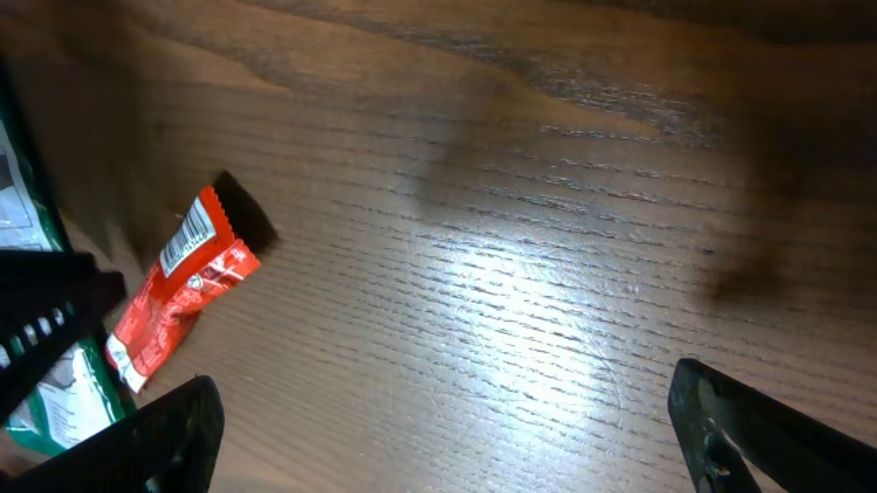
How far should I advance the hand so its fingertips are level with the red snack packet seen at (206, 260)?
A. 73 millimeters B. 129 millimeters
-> A. 73 millimeters
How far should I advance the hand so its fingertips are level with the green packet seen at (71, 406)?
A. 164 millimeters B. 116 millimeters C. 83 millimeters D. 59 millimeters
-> B. 116 millimeters
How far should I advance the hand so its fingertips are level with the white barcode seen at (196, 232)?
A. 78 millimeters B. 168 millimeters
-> A. 78 millimeters
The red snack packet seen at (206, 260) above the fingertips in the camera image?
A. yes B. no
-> A. yes
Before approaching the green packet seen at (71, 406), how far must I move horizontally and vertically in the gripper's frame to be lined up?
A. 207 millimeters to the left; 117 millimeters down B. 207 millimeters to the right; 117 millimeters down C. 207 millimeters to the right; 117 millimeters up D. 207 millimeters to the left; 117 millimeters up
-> A. 207 millimeters to the left; 117 millimeters down
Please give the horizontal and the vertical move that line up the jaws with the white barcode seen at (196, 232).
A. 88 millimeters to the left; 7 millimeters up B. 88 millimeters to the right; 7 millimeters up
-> A. 88 millimeters to the left; 7 millimeters up
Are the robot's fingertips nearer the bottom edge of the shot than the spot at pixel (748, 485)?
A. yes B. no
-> B. no
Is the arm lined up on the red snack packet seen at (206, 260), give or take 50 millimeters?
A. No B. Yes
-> A. No
